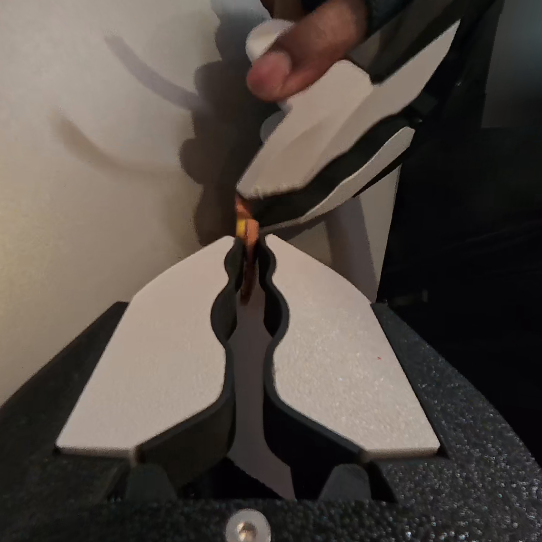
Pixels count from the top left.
The camera is separated from the spot at pixel <276, 453> by 0.075 metres.
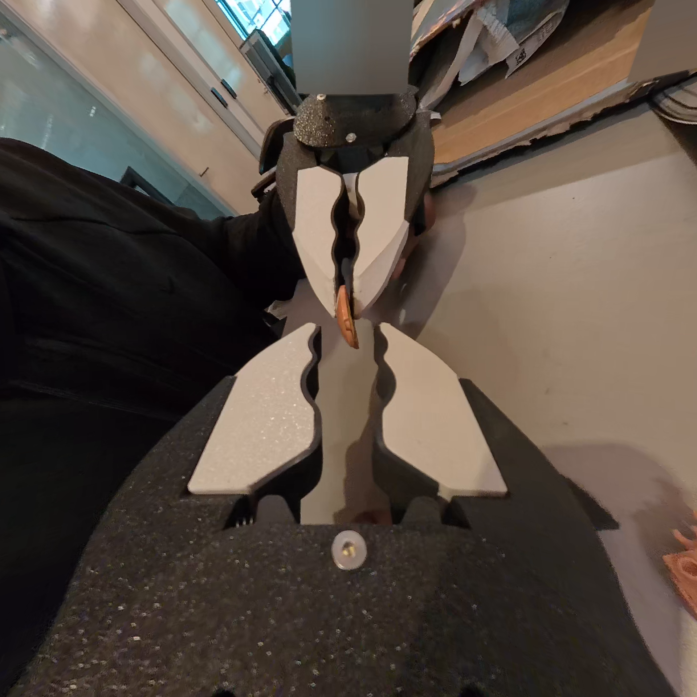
The camera is separated from the spot at pixel <625, 267> by 0.142 metres.
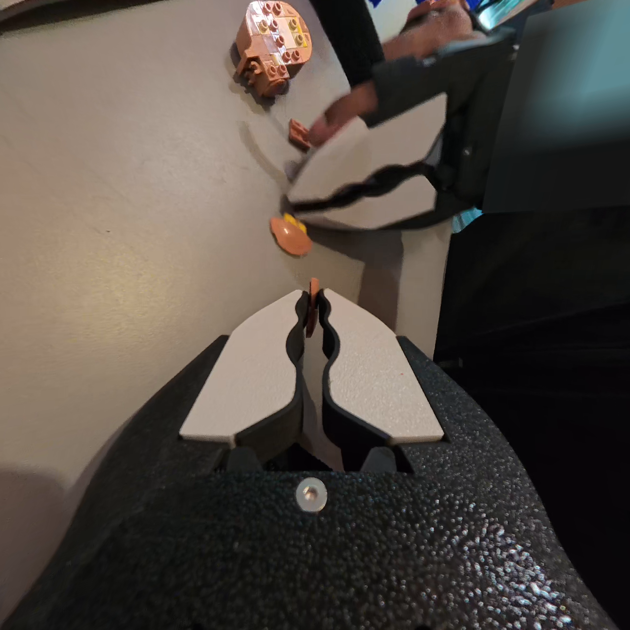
The camera is separated from the spot at pixel <49, 45> by 0.103 metres.
